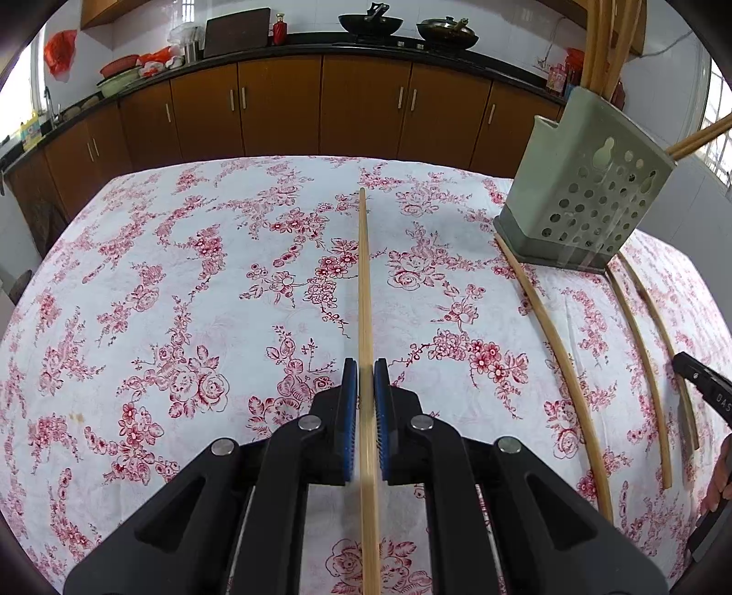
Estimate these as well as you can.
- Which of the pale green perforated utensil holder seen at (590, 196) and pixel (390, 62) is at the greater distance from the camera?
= pixel (390, 62)
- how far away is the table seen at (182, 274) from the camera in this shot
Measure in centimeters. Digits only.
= 15.9
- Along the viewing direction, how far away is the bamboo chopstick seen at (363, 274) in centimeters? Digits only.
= 16.6
